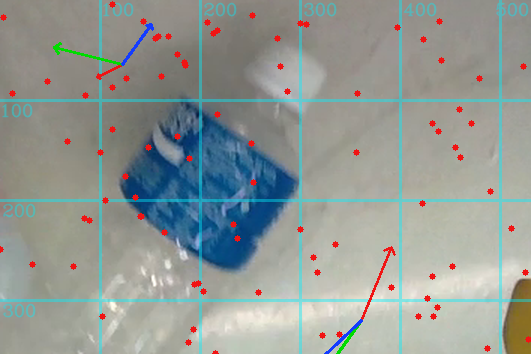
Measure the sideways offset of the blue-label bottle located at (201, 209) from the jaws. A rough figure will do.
8 millimeters to the left.
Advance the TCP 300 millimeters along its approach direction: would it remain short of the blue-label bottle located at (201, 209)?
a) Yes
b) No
b
